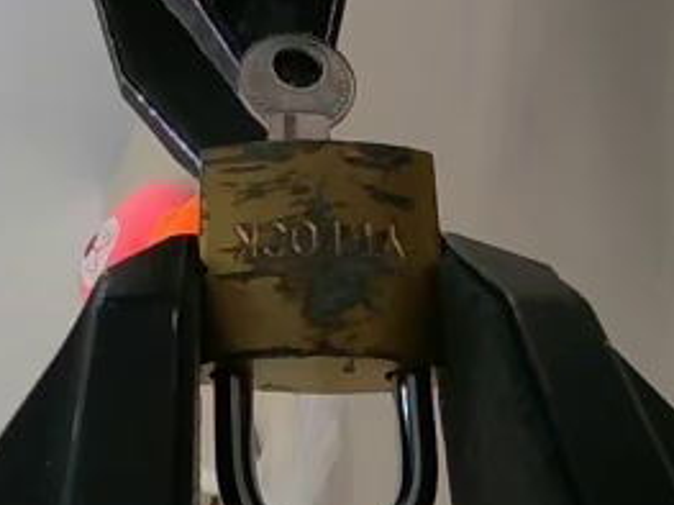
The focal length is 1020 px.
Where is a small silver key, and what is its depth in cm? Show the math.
Pixel: (295, 85)
Opposite edges: (239, 87), (354, 87)
Span in the image = 354 − 239 = 115 px
True span ≈ 1.3 cm
Distance from the camera = focal length × true span / span in the image = 1020 × 1.3 / 115 = 11.5 cm
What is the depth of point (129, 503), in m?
0.065
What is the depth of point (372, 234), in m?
0.097
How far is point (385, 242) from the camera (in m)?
0.097
